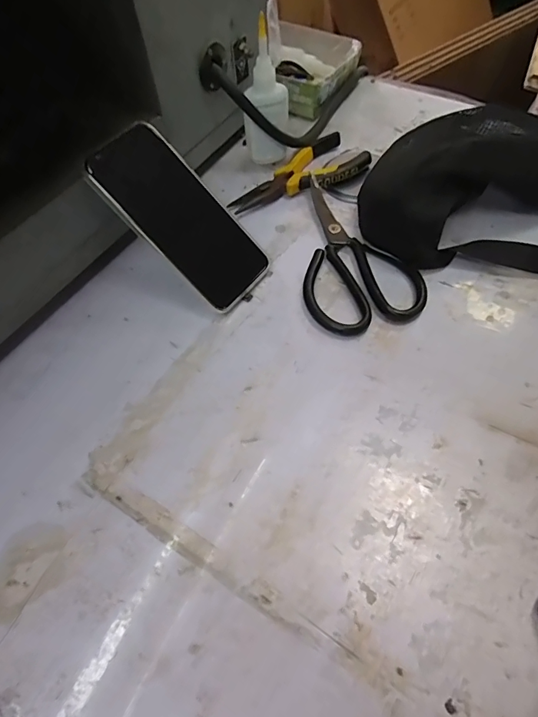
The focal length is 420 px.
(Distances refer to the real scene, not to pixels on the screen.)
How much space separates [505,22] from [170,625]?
1.114 m

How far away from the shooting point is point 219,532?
0.918 feet

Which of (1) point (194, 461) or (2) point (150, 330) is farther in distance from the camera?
(2) point (150, 330)

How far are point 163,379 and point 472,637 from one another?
270mm

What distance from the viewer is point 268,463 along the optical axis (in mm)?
302

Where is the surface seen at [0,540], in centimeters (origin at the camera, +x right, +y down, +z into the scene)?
(-18.2, 12.3, 28.4)

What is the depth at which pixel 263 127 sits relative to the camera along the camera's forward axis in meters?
0.438

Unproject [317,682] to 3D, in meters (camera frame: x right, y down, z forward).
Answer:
(0.027, 0.183, 0.237)

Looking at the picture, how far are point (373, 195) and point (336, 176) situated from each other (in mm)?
77

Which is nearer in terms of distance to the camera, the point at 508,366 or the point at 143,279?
the point at 508,366

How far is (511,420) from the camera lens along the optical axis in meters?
0.310

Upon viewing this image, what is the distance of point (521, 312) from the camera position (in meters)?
0.358

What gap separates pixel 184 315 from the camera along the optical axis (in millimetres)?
375

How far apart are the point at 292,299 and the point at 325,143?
0.223 metres

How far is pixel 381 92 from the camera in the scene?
542mm

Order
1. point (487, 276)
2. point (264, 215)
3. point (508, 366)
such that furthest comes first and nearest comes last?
point (264, 215) > point (487, 276) > point (508, 366)

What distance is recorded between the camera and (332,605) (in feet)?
0.838

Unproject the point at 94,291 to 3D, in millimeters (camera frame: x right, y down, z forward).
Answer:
(-163, -63, 392)

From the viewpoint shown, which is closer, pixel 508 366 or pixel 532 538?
pixel 532 538

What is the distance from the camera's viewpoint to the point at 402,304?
36.3 cm

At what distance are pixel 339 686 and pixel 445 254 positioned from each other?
33.3cm

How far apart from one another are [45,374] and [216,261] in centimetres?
17.2

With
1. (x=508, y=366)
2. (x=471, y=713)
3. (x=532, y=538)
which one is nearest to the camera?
(x=471, y=713)
